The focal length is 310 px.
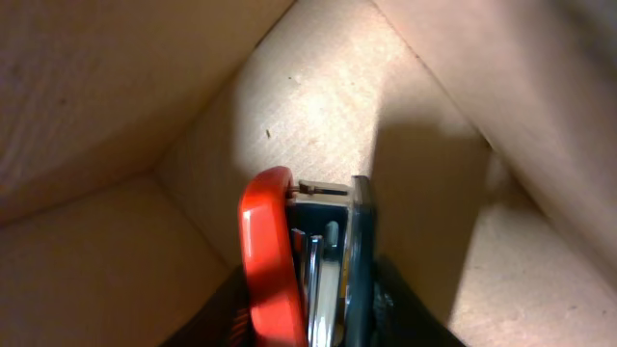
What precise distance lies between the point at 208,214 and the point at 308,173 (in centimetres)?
6.0

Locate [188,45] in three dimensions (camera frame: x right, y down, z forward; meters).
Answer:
(-0.036, -0.038, 0.095)

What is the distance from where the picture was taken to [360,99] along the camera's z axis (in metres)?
0.12

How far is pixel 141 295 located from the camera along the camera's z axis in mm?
127

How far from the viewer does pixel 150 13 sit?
0.07 metres

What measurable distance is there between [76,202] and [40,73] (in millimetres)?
76

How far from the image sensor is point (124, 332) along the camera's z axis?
11.7 cm

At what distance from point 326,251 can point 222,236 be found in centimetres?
9.4

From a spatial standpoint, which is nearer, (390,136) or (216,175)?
(390,136)

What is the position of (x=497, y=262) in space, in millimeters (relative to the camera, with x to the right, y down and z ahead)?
(72, 34, 116)

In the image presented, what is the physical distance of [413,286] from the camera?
130mm

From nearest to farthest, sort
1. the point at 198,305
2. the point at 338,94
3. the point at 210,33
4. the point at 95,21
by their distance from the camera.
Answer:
the point at 95,21 < the point at 210,33 < the point at 338,94 < the point at 198,305

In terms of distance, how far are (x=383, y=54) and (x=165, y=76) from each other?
74 millimetres

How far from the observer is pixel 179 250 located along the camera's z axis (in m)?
0.15

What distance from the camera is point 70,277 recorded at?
11.2 cm

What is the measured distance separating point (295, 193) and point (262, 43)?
2.73 inches

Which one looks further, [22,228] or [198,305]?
[198,305]

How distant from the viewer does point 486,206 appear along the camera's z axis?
0.365 feet

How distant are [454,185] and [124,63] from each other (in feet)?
0.37

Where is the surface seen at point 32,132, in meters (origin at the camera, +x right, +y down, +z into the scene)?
(-0.071, -0.010, 0.081)

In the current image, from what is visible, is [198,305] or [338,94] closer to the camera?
[338,94]

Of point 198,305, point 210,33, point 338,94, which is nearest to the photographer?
point 210,33

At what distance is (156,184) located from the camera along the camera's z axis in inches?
6.21
